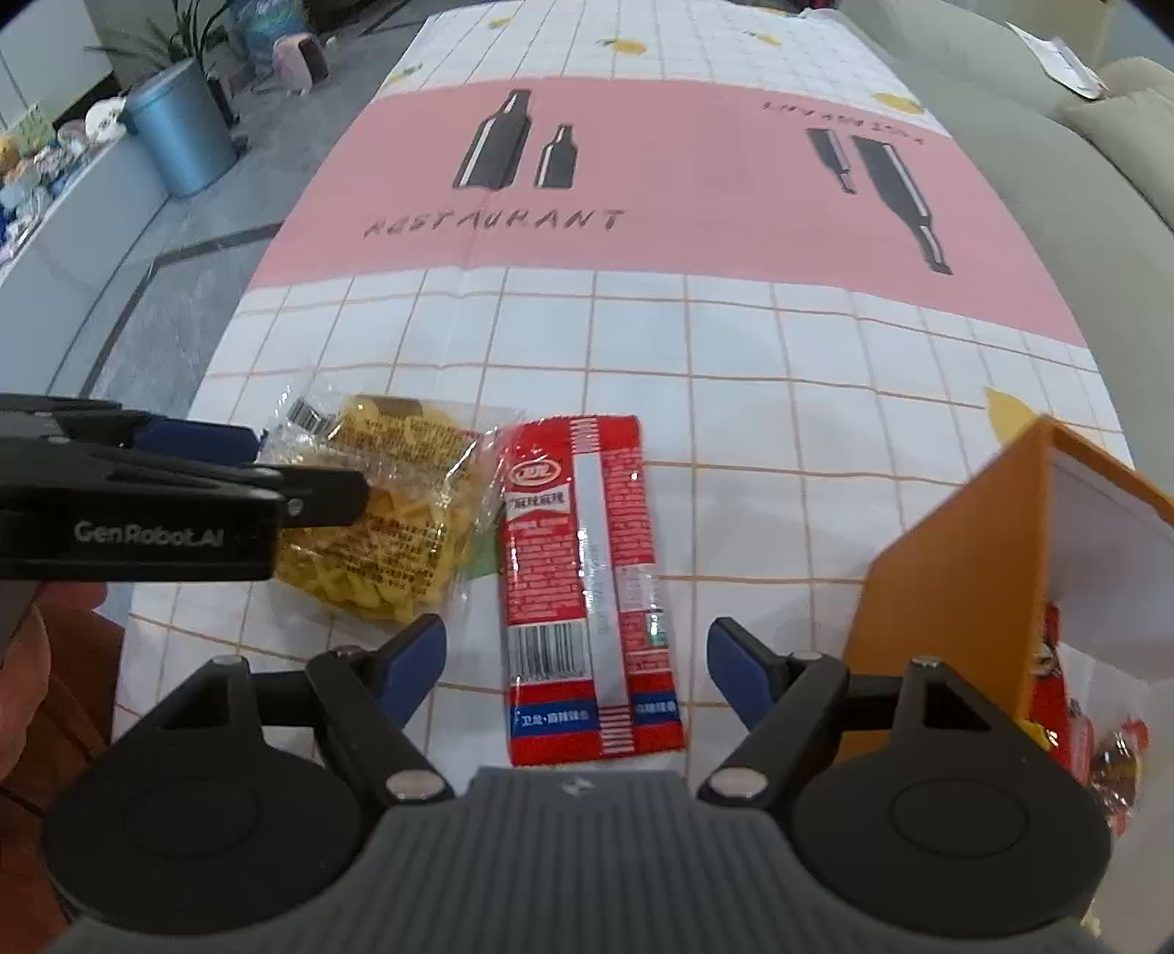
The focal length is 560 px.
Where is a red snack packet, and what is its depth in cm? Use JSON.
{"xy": [588, 667], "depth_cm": 19.0}
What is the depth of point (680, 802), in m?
0.053
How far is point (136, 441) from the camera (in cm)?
15.7
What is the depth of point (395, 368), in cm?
26.2
